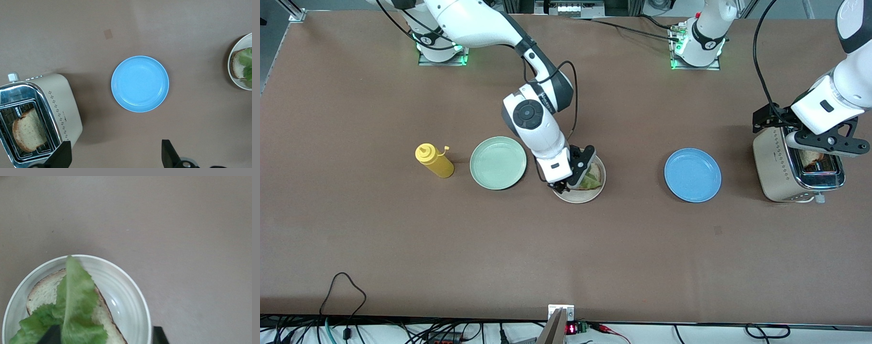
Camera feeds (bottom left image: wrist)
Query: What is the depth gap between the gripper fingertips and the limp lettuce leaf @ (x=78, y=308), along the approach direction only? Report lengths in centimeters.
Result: 8 centimeters ahead.
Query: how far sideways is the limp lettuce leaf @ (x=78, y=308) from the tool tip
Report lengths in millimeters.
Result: Best guess: 43 millimeters left.
